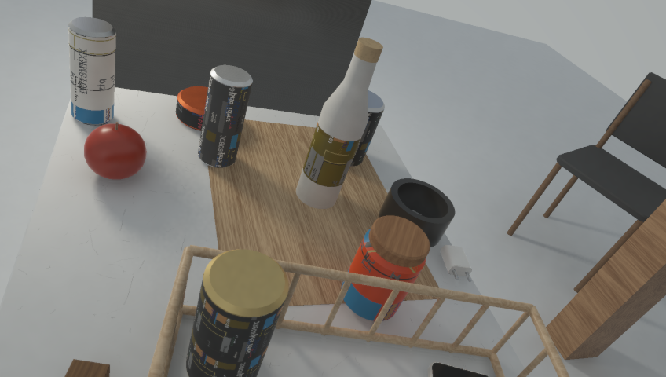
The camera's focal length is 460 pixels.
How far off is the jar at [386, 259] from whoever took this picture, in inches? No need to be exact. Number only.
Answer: 18
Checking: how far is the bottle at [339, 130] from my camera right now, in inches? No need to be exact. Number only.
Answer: 22
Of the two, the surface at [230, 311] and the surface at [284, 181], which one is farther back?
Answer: surface at [284, 181]
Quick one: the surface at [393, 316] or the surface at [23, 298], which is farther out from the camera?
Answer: surface at [393, 316]
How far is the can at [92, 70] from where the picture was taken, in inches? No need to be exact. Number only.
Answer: 23
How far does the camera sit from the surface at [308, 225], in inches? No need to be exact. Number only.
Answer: 24
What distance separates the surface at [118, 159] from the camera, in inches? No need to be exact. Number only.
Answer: 21
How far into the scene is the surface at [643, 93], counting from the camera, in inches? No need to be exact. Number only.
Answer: 81
